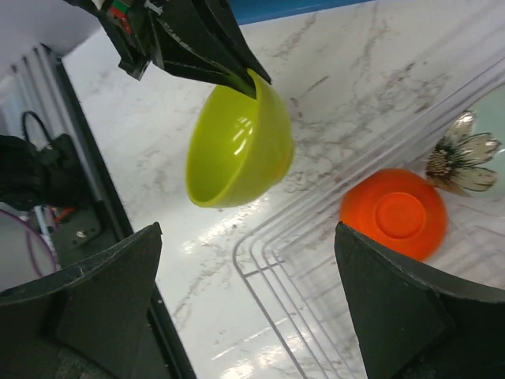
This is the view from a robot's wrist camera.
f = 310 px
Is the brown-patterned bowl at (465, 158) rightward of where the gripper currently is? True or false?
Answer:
true
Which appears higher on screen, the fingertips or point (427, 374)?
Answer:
the fingertips
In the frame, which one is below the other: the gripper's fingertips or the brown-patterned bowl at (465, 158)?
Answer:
the gripper's fingertips
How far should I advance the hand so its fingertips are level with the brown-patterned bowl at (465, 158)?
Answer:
about 4.2 in
